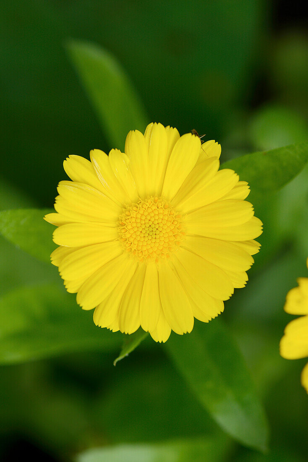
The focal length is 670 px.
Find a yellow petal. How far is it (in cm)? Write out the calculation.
Pixel: (228, 231)
Edges: (186, 230), (262, 230)
Size in the image = 262 - 186 = 76 px
Real size: about 1.9 cm
Depth = focal length * real size / size in the image = 670 * 1.9 / 76 = 16.8 cm
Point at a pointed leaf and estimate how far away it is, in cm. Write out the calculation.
Pixel: (220, 380)
Edges: (191, 332), (263, 450)
Size in the image = sqrt((263 - 191)^2 + (450 - 332)^2) = 138 px
Real size: about 4.0 cm
Depth = focal length * real size / size in the image = 670 * 4.0 / 138 = 19.4 cm
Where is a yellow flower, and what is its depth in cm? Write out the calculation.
Pixel: (153, 232)
Edges: (82, 306), (220, 147)
Size in the image = sqrt((220 - 82)^2 + (306 - 147)^2) = 211 px
Real size: about 5.4 cm
Depth = focal length * real size / size in the image = 670 * 5.4 / 211 = 17.1 cm
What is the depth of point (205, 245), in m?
0.178
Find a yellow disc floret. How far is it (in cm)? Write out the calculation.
Pixel: (150, 229)
Edges: (118, 230), (182, 228)
Size in the image = sqrt((182 - 118)^2 + (230 - 228)^2) = 64 px
Real size: about 1.7 cm
Depth = focal length * real size / size in the image = 670 * 1.7 / 64 = 17.8 cm
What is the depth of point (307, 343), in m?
0.183
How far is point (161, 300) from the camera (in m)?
0.175
